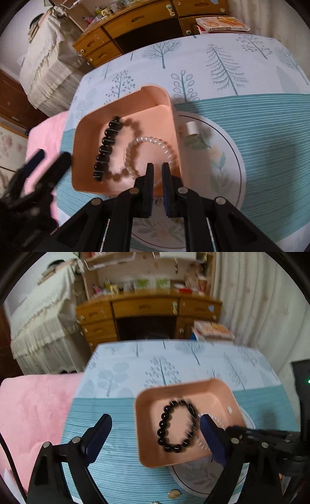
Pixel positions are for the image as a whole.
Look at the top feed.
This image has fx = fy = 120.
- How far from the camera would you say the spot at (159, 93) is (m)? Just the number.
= 0.16
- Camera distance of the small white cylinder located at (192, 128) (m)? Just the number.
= 0.14
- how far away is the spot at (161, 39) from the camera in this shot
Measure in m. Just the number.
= 0.78
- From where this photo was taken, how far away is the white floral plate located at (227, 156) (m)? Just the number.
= 0.13
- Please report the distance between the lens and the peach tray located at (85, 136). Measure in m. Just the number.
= 0.20
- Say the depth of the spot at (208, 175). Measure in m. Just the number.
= 0.13
